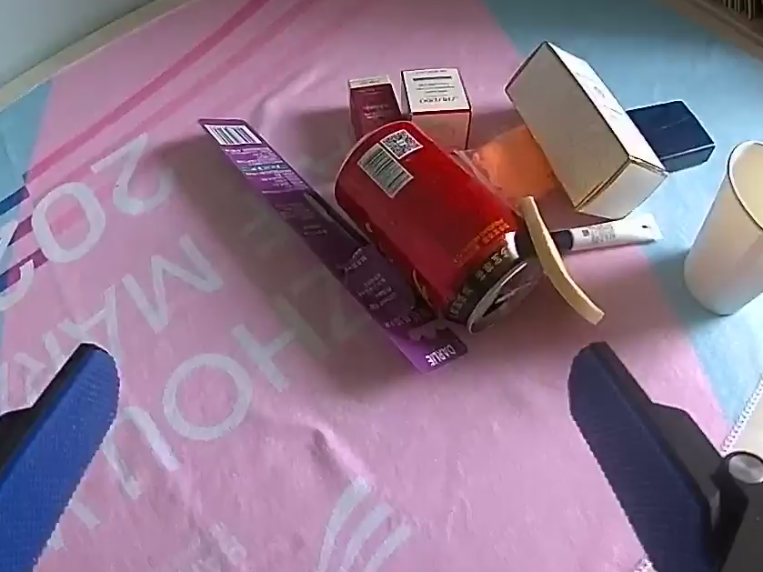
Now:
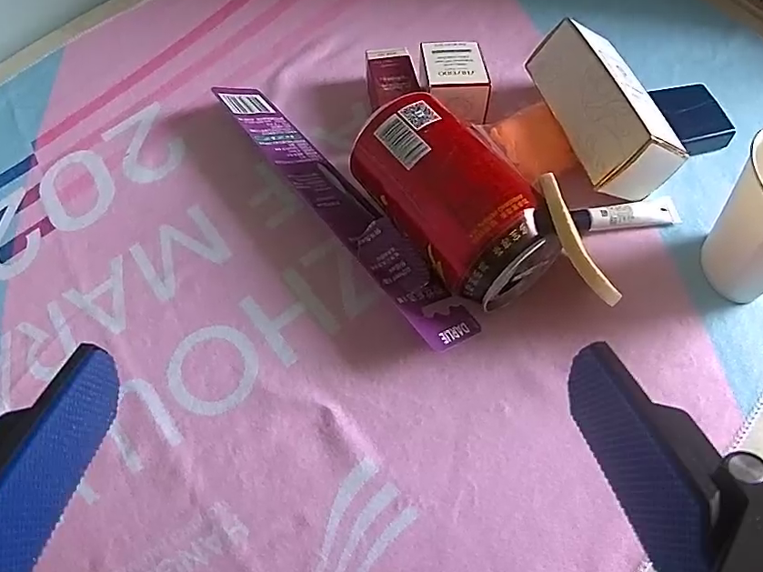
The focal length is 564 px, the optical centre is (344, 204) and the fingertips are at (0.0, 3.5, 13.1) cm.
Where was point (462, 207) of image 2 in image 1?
[445, 232]
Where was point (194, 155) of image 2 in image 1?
[183, 187]
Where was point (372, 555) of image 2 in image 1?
out of view
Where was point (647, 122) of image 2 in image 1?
[625, 142]
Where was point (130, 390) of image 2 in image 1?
[126, 418]
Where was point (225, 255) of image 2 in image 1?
[216, 285]
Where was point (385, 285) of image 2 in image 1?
[372, 310]
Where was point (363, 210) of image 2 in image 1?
[349, 238]
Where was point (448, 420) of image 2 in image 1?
[439, 440]
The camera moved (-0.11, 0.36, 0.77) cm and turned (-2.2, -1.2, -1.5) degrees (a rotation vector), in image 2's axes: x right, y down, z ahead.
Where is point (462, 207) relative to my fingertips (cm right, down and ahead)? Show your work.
In image 1: (445, 232)
Lens distortion: small
With the camera's turn undone = (445, 232) rotated by (2.2, 1.2, 1.5) degrees = (457, 213)
Disparity in y = 213 - 207 = 6 px, too small to triangulate
Depth ~ 25.8 cm
Right of the camera = (x - centre x) * depth / focal length = (462 - 344) * 25.8 / 564 = 5.4 cm
Down from the camera = (y - centre y) * depth / focal length = (207 - 204) * 25.8 / 564 = 0.1 cm
Offset = (right, down, depth) - fingertips = (5.4, 0.1, 25.8) - (0.0, 3.5, 13.1) = (5.4, -3.4, 12.7) cm
Between the fingers? no
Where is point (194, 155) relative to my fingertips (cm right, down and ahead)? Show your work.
In image 1: (183, 187)
Lens distortion: small
With the camera's turn undone = (183, 187) rotated by (2.2, 1.2, 1.5) degrees = (196, 161)
Disparity in y = 161 - 155 = 6 px, too small to triangulate
Depth ~ 36.7 cm
Right of the camera ~ -10.1 cm
Down from the camera ~ -3.3 cm
Offset = (right, down, depth) - fingertips = (-10.1, -3.3, 36.7) - (0.0, 3.5, 13.1) = (-10.1, -6.8, 23.6) cm
Between the fingers? no
